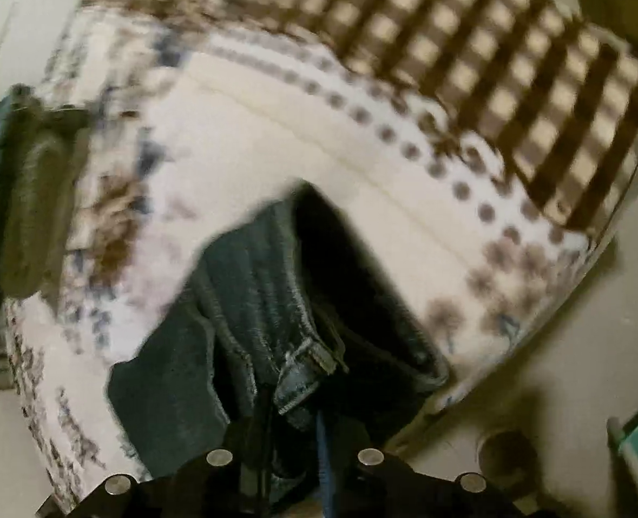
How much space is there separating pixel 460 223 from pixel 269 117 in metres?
0.14

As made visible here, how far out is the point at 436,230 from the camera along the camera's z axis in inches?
6.46

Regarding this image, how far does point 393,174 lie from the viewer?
0.18m

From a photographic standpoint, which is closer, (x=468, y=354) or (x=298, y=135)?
(x=468, y=354)

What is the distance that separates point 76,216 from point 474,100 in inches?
18.39

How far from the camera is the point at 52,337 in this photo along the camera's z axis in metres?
0.46

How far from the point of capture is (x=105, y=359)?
1.062ft

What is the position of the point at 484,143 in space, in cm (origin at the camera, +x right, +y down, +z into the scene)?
(8.6, -6.2, 15.1)

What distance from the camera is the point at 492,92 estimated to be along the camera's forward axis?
0.15m

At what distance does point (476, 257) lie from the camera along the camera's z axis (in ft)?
0.50

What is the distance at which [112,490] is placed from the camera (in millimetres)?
54

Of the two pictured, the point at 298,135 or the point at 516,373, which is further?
the point at 516,373

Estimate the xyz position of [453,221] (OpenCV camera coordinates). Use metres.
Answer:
(0.068, -0.020, 0.160)

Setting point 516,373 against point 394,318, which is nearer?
point 394,318

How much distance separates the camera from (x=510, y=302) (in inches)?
5.60

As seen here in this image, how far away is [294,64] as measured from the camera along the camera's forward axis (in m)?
0.20

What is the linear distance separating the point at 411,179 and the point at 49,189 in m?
0.47

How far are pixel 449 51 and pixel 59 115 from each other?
1.587 ft

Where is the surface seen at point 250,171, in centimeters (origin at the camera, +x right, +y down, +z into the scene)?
(-4.4, -5.9, 21.3)

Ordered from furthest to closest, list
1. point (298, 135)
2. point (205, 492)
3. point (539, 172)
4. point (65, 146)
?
point (65, 146) → point (298, 135) → point (539, 172) → point (205, 492)

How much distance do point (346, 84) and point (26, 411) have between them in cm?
141.2

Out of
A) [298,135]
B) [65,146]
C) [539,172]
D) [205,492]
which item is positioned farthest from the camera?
[65,146]

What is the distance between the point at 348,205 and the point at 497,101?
0.11 metres
